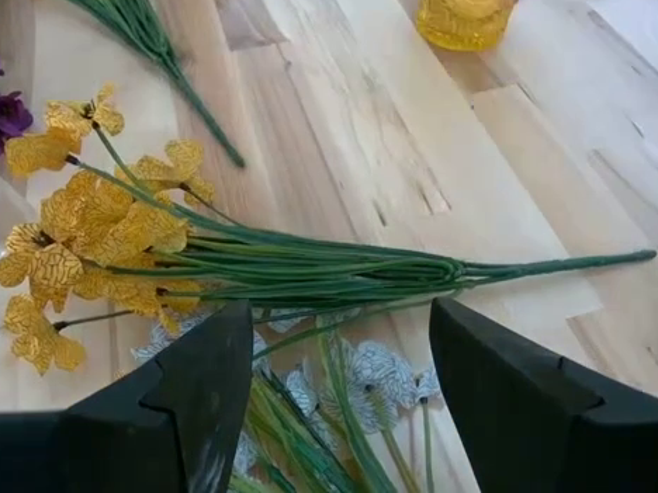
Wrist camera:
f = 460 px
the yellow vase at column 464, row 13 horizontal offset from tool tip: right 0.099 meters
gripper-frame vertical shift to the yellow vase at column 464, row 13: up 0.092 meters
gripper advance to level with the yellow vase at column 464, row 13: 0.233 meters
